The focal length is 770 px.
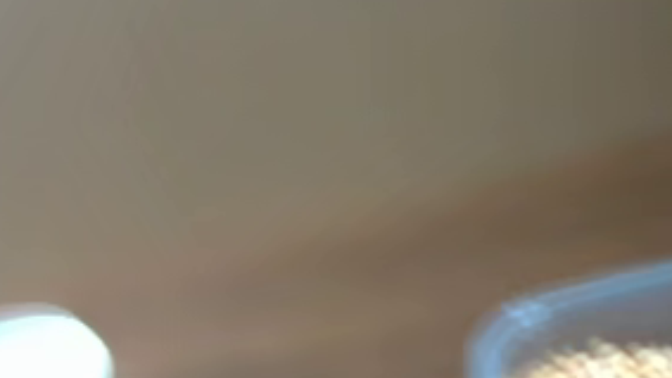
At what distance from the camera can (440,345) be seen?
1.521 feet

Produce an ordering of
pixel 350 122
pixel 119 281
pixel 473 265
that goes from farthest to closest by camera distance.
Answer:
pixel 119 281
pixel 350 122
pixel 473 265

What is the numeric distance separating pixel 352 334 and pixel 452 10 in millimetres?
254

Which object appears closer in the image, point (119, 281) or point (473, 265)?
point (473, 265)

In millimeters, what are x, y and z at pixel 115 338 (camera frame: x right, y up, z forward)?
(-164, -110, 593)

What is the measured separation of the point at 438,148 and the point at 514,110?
69mm

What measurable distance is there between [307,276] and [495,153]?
0.185 m

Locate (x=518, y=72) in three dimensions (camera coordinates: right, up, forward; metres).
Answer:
(0.145, 0.093, 0.601)

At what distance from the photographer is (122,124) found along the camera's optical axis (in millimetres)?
645

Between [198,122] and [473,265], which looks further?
[198,122]

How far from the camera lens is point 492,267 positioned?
1.703 feet

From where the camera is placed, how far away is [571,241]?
1.692ft

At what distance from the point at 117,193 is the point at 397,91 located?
0.850 feet

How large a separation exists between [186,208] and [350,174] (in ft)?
0.479

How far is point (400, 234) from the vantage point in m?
0.598

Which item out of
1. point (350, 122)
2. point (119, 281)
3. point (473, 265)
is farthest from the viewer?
point (119, 281)

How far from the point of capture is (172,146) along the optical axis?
650 millimetres

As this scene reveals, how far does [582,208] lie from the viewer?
0.547 m

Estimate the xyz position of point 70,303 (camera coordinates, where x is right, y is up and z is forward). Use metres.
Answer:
(-0.226, -0.095, 0.672)

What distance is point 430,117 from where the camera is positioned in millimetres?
623

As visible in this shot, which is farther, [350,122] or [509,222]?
[350,122]

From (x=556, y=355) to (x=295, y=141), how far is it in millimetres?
341

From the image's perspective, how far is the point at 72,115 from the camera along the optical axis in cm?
64.4
